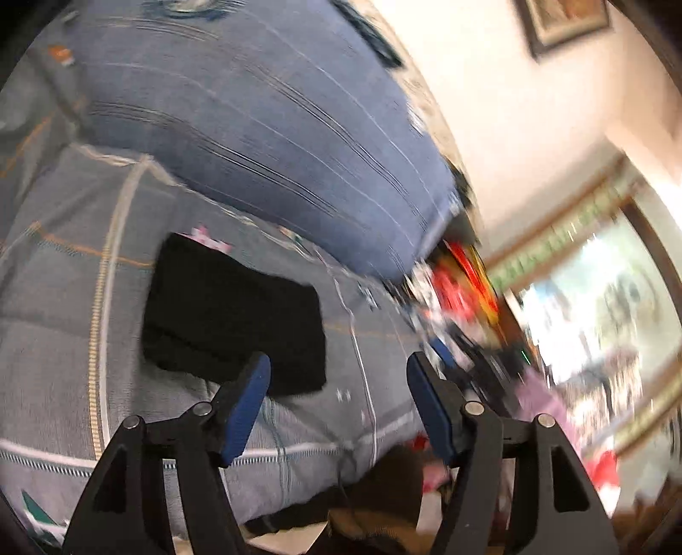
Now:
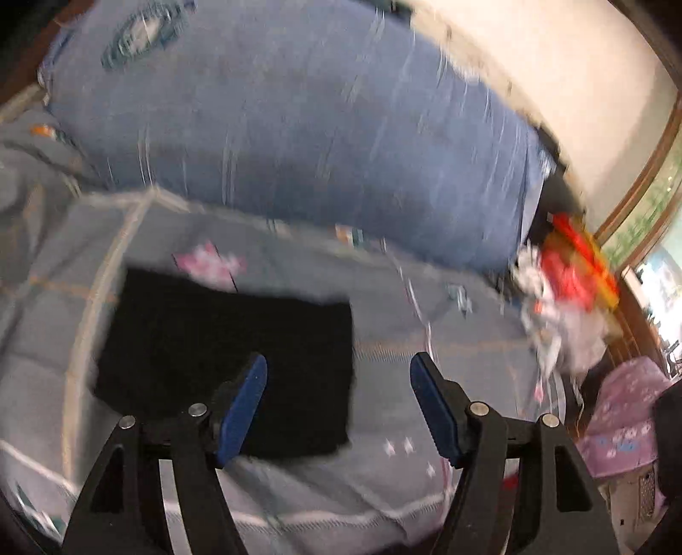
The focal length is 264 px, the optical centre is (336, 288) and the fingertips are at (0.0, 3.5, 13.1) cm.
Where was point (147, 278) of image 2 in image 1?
[188, 249]
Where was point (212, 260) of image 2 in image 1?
[205, 237]
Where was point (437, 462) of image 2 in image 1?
[366, 410]
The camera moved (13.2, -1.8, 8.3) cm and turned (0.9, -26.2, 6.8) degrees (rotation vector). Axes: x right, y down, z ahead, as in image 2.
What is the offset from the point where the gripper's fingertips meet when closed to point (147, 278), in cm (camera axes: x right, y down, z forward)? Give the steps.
In image 1: (188, 249)
Lens distortion: too large to triangulate
Depth by eye ≈ 21.4 cm
Right of the camera ≈ -18.9 cm
Down from the camera ≈ -1.0 cm
From the fingertips = (right, down, depth) - fingertips = (-18.9, -1.0, 21.4) - (0.0, 3.5, 13.1) = (-18.9, -4.5, 8.3) cm
Between the fingers? no
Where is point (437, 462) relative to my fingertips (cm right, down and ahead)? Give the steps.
In image 1: (366, 410)
Lens distortion: too large to triangulate
Depth by eye ≈ 26.8 cm
Right of the camera ≈ 13.0 cm
Down from the camera ≈ 22.5 cm
From the fingertips = (right, down, depth) - fingertips = (13.0, 22.5, 26.8) - (0.0, 3.5, 13.1) = (13.0, 19.0, 13.7) cm
Between the fingers? no
